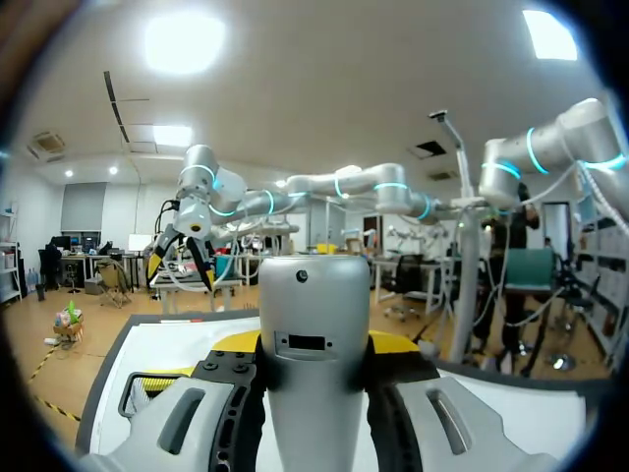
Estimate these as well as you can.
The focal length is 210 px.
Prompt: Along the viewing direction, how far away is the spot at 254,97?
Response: about 184 centimetres

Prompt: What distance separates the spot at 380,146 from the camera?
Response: about 298 centimetres

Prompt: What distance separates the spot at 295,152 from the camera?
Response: about 340 centimetres

